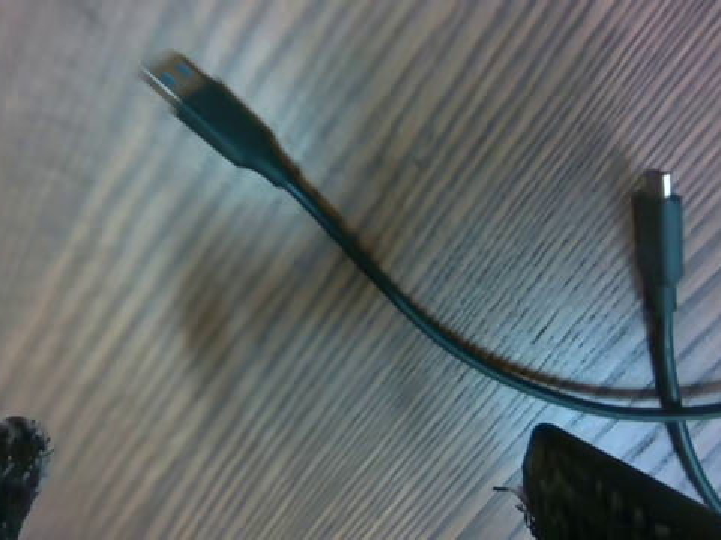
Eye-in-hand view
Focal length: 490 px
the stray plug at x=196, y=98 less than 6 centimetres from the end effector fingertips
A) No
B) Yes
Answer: A
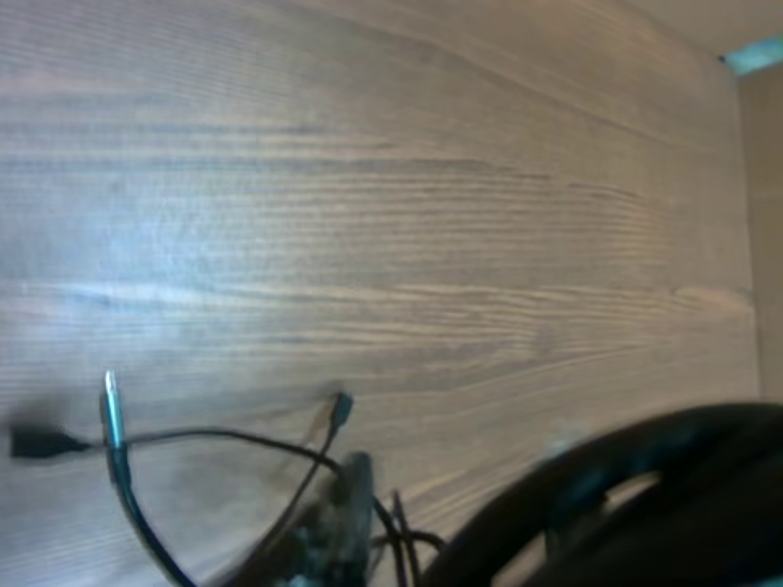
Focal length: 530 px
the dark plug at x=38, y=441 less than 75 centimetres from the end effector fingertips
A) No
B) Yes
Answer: B
